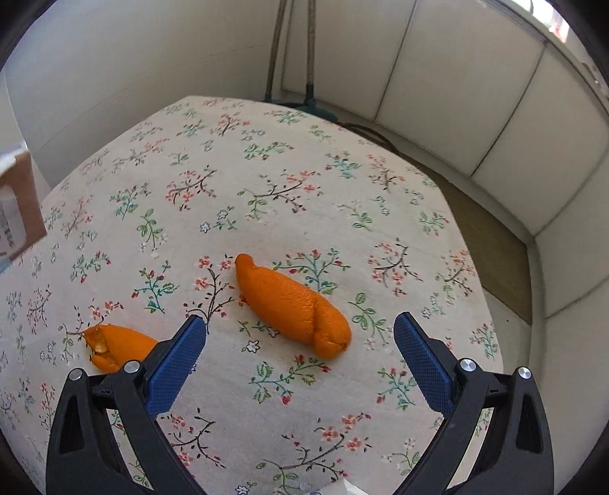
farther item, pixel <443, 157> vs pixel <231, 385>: Pixel <443, 157>
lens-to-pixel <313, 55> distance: 46 cm
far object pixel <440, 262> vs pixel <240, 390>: Pixel <440, 262>
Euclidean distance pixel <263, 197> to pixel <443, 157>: 76 cm
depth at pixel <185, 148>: 23 cm
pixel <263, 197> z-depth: 21 cm
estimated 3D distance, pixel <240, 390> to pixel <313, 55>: 70 cm
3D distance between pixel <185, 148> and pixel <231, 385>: 25 cm
